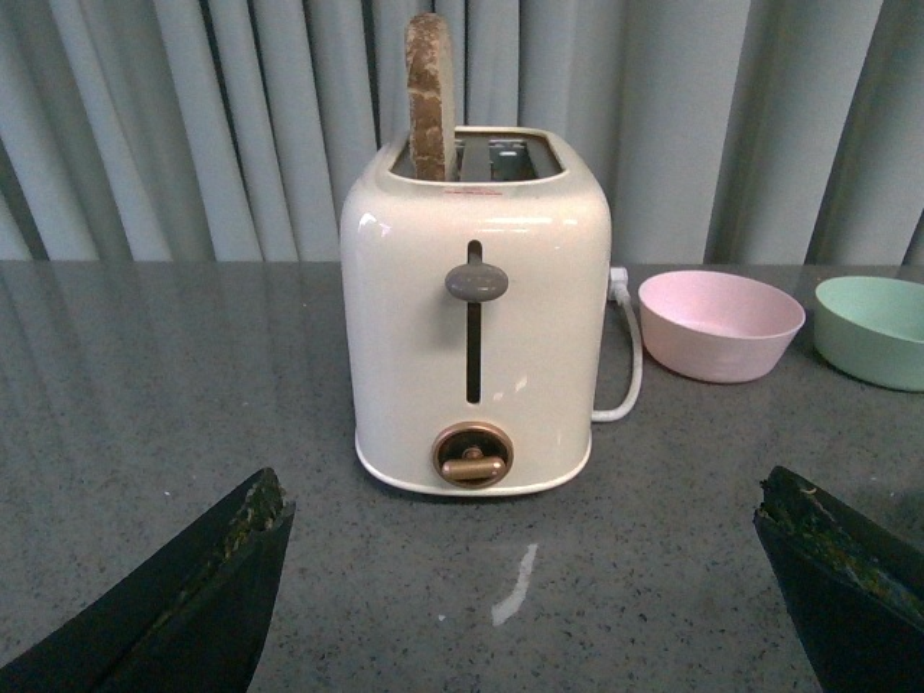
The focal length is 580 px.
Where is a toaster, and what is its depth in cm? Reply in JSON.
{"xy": [477, 273], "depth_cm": 22.1}
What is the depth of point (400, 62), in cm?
52.0
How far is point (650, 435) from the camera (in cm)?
36.1
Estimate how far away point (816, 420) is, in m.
0.38
